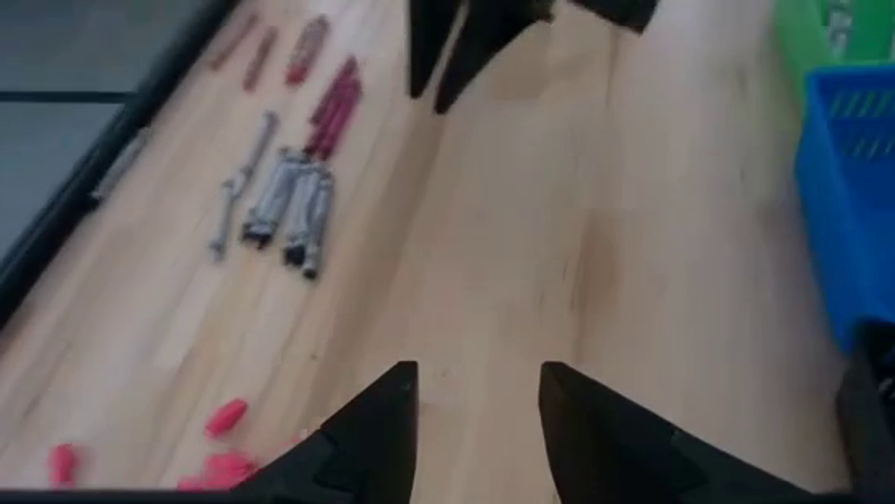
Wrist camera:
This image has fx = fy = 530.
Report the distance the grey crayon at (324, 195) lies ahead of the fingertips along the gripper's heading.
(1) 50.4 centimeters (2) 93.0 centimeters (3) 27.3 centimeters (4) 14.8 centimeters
(3)
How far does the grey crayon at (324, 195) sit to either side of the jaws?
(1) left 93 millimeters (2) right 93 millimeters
(1)
